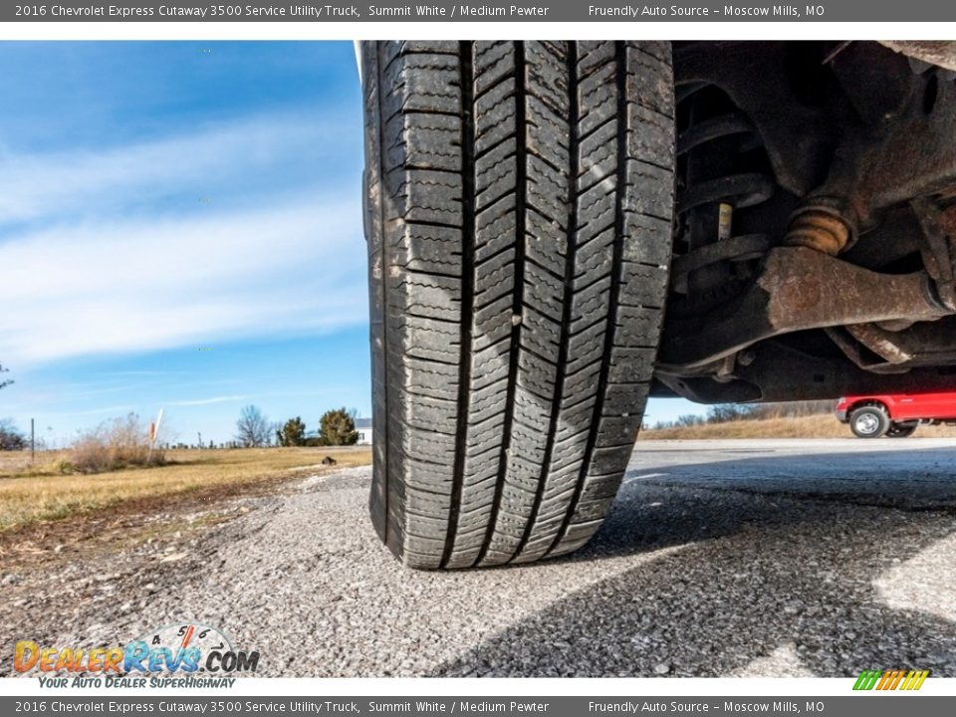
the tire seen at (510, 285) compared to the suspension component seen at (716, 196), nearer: The tire.
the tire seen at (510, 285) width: 25.7cm.
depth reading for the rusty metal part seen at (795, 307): 82.3cm.
